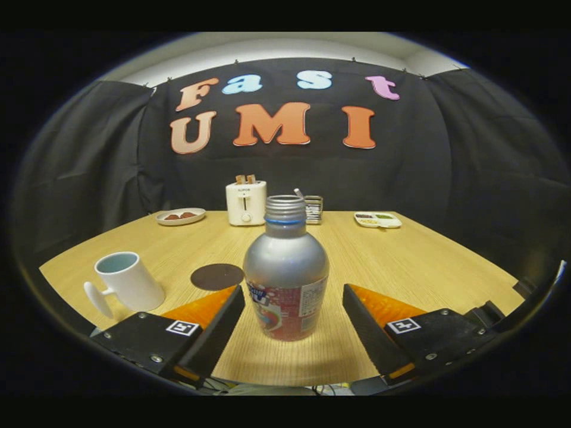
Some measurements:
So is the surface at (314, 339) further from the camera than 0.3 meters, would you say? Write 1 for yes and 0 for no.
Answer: 0
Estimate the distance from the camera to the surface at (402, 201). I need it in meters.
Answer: 0.821 meters
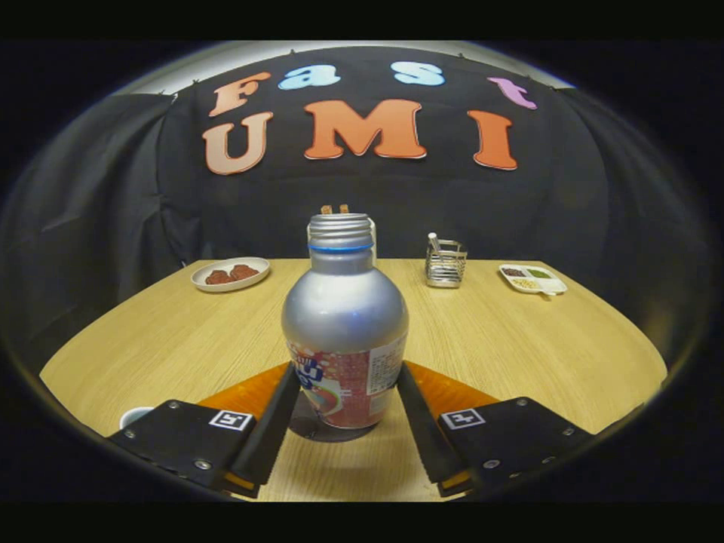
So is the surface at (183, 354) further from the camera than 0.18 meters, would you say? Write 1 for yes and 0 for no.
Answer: 1
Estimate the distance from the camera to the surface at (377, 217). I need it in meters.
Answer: 0.755 meters
